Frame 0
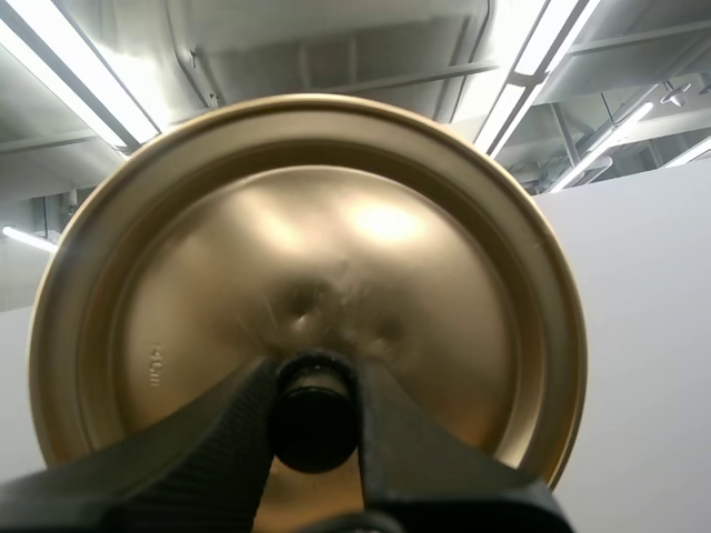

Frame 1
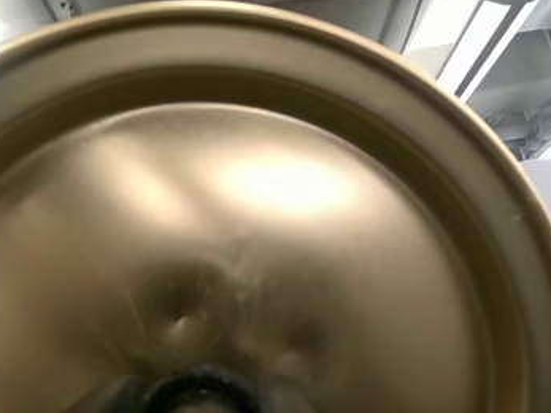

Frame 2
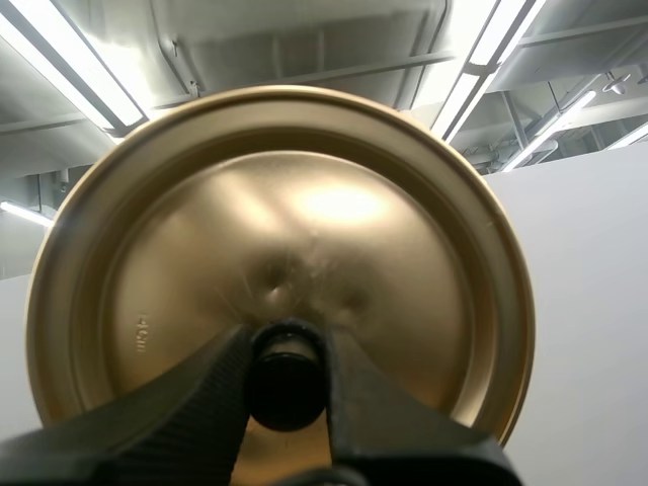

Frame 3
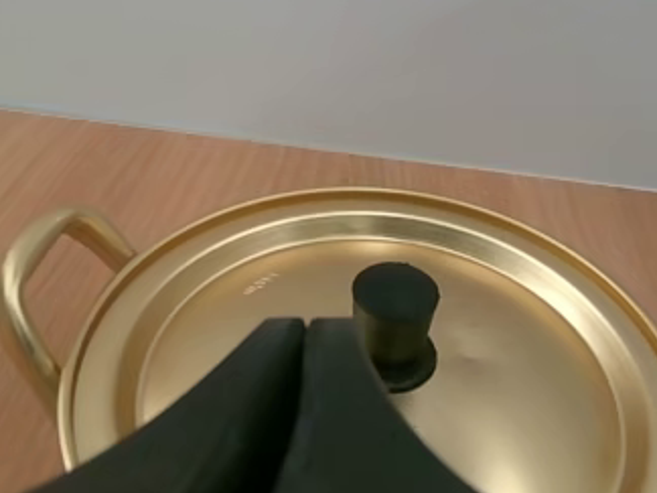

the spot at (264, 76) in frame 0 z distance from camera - 2.1 m.
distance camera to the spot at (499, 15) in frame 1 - 2.4 m.
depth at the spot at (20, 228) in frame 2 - 3.2 m.
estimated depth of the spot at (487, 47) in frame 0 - 2.2 m.
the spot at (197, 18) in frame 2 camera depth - 1.8 m.
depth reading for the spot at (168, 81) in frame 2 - 2.1 m.
